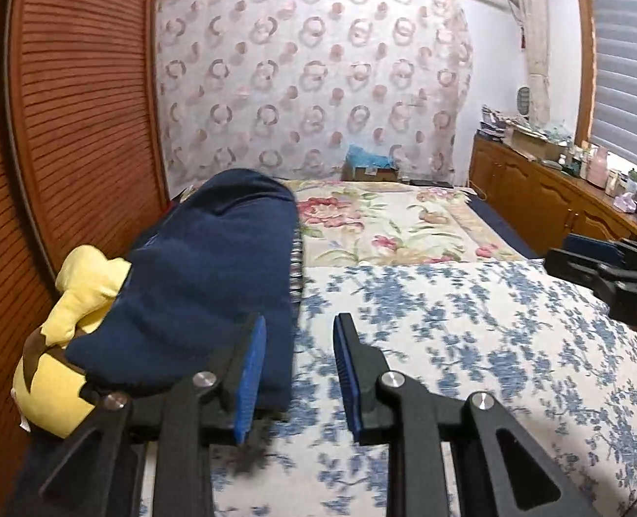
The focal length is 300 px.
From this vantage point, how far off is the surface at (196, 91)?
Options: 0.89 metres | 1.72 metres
1.72 metres
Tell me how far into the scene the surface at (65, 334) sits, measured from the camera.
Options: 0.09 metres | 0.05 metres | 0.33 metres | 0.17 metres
0.33 metres
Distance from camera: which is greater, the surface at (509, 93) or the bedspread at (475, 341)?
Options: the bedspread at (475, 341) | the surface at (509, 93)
the surface at (509, 93)
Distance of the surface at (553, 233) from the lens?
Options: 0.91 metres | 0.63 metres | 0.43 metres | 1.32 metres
1.32 metres
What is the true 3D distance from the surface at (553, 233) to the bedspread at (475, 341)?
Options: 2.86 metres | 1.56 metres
1.56 metres
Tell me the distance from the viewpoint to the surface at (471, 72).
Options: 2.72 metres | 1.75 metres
1.75 metres
